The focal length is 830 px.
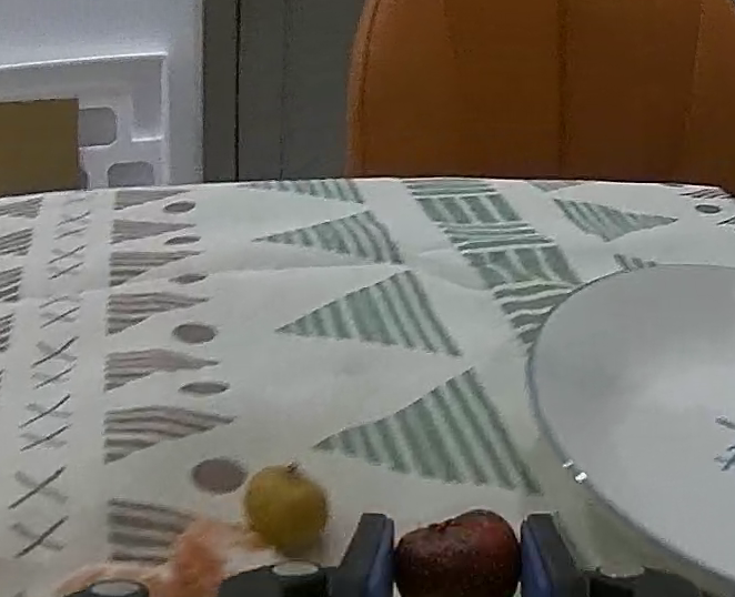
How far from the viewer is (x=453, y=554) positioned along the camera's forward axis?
0.413 feet

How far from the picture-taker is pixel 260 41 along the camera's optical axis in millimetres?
1563

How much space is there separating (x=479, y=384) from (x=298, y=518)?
4.31 inches

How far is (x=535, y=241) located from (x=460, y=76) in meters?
0.311

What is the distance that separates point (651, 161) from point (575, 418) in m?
0.584

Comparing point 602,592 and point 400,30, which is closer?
point 602,592

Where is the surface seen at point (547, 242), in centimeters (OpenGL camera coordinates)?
(9.4, 3.0, -42.6)

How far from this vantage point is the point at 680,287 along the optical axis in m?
0.336

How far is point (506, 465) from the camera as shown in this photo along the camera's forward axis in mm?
279

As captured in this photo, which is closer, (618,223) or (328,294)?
(328,294)

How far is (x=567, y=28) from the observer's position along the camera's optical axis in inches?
29.58

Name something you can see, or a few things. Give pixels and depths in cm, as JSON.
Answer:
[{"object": "plate", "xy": [693, 397], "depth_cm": 31.2}, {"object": "patterned worktop", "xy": [27, 353], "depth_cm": 32.7}, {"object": "small dark red fruit", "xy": [456, 564], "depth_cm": 12.5}, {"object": "orange chair", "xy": [565, 64], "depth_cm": 76.0}, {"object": "yellow-green fruit", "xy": [284, 505], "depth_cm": 23.8}]

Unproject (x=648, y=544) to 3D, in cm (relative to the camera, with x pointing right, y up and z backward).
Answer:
(7.5, -6.6, -20.7)

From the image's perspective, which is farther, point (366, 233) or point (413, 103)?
point (413, 103)

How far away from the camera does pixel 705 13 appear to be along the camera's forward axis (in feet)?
2.456

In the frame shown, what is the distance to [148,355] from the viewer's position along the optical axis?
32.6 centimetres

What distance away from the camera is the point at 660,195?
1.679 ft

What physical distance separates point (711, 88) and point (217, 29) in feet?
3.462
